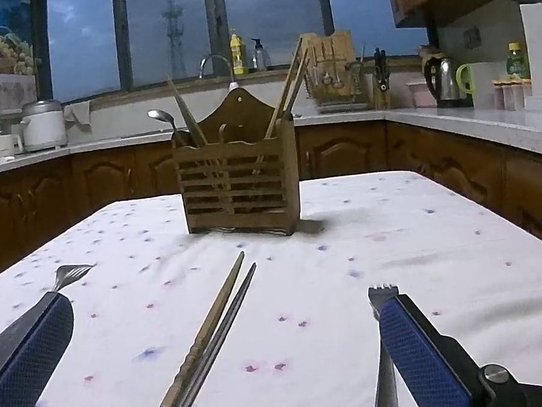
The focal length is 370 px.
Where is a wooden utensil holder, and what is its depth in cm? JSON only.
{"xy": [241, 184], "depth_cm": 43.6}
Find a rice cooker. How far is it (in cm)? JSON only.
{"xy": [44, 127], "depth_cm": 178.5}
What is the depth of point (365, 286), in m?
0.27
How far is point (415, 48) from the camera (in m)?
1.79
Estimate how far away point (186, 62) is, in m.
2.10
